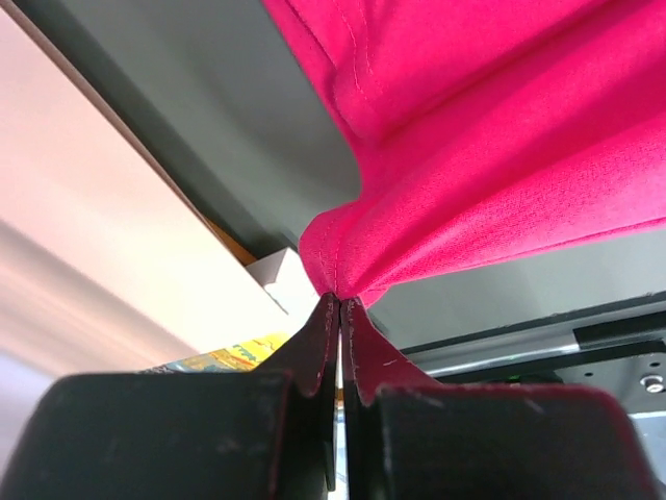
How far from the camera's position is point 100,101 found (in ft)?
0.531

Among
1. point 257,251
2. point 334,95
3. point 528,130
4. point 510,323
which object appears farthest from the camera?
point 510,323

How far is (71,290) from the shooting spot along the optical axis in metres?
0.236

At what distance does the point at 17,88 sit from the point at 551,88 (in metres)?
0.198

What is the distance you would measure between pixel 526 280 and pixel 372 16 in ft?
0.572

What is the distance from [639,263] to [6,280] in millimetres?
362

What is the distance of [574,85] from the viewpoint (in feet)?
0.459

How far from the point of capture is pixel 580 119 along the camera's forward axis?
142 mm

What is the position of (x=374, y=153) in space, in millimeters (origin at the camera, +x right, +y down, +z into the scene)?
(16, -43, 179)

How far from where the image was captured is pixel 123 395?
0.110 ft

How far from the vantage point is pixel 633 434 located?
0.103ft

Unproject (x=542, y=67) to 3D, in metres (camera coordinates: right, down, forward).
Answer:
(0.073, -0.065, 0.143)

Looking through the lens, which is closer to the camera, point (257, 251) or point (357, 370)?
point (357, 370)

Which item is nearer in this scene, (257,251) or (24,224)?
(24,224)

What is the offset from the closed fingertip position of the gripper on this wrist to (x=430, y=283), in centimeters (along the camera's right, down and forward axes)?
(5.7, 0.2, 10.8)

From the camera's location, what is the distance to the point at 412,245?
143mm

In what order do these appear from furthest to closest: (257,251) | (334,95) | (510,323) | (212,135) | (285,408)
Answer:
(510,323)
(257,251)
(212,135)
(334,95)
(285,408)

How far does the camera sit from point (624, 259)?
0.222 meters

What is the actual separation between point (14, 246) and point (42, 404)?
0.770ft

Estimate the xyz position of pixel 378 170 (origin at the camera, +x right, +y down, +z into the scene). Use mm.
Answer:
(17, -35, 177)

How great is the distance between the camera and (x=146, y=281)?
0.731ft

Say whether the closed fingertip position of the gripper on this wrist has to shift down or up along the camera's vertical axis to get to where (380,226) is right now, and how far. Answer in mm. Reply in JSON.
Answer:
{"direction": "up", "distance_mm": 28}

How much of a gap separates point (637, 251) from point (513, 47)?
0.142 meters

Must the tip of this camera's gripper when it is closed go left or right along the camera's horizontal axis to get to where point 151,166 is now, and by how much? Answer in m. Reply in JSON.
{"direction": "left", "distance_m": 0.082}

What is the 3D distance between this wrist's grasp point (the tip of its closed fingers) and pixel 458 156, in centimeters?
6.8

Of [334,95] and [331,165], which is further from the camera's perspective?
[331,165]

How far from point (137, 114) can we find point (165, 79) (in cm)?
2.7
